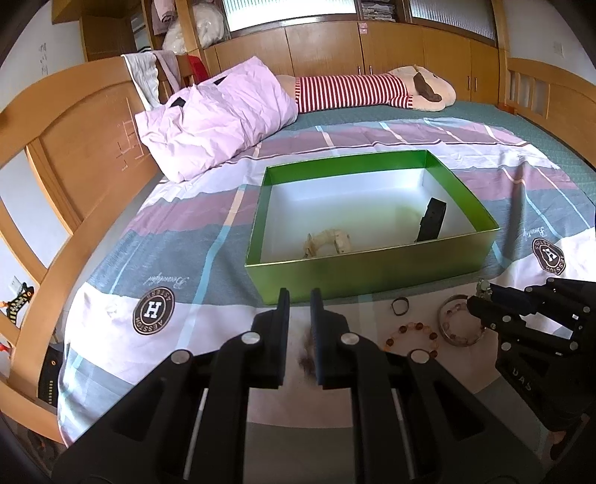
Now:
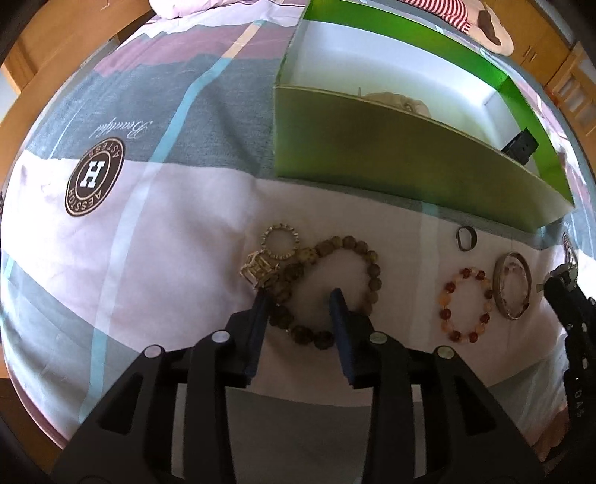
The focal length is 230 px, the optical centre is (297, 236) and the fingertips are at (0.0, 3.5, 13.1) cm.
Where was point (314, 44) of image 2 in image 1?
[279, 204]
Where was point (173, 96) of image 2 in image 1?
[198, 259]
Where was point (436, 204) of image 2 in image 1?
[369, 293]
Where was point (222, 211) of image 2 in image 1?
[239, 328]
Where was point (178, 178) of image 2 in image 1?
[212, 312]
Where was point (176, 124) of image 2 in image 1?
[204, 280]
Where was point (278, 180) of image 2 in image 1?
[268, 307]
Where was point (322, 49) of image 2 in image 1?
[285, 205]
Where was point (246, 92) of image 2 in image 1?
[243, 253]
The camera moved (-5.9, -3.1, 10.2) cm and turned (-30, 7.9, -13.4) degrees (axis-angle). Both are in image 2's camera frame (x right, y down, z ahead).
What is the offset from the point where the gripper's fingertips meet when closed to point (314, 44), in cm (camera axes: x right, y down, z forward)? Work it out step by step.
In image 1: (279, 204)
Lens distortion: too large to triangulate
Depth ≈ 19.4 cm
Right of the camera ≈ 2.0 cm
Down from the camera ≈ -22.0 cm
Offset = (right, down, depth) - fingertips = (2.0, -22.0, 19.4) - (0.0, 3.5, 13.1) = (2.0, -25.5, 6.3) cm
Between the fingers? no
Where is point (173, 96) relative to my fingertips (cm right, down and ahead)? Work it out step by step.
In image 1: (198, 259)
Lens distortion: too large to triangulate
Depth ≈ 16.6 cm
Right of the camera ≈ -12.0 cm
Down from the camera ≈ -13.5 cm
Offset = (right, down, depth) - fingertips = (-12.0, -13.5, 16.6) - (0.0, 3.5, 13.1) = (-12.0, -17.0, 3.5) cm
Between the fingers? no
